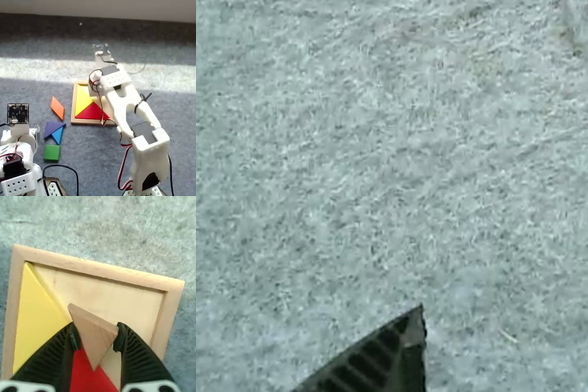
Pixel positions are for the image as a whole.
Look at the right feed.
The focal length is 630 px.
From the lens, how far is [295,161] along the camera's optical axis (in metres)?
0.187

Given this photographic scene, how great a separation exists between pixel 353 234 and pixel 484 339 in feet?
0.153

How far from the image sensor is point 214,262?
184 mm

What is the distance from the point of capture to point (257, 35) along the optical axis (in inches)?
8.12

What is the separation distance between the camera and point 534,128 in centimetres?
16.7

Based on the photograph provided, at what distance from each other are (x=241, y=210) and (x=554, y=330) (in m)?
0.095

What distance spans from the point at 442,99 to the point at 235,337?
0.087m

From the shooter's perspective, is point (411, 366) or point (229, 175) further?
point (229, 175)

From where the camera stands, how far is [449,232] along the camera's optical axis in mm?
164

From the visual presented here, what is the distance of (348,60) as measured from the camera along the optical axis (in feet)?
0.633

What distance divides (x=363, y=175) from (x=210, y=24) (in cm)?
7.8

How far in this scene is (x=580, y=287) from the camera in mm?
149

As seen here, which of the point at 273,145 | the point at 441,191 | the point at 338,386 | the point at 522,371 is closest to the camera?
the point at 338,386

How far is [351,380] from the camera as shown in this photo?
0.105m

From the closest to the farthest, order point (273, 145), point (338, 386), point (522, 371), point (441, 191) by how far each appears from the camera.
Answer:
point (338, 386) → point (522, 371) → point (441, 191) → point (273, 145)

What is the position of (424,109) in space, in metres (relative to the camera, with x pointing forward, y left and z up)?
(0.179, -0.009, 0.025)

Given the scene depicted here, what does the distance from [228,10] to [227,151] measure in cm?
5.0

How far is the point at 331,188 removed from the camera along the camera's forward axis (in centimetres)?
18.0

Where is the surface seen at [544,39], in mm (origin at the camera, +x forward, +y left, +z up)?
(175, -43, 44)

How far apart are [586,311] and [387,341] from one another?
0.056m

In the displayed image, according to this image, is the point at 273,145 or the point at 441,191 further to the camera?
the point at 273,145

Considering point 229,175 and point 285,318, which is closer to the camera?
point 285,318

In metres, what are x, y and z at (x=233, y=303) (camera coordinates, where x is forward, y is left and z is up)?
(0.177, 0.044, -0.030)
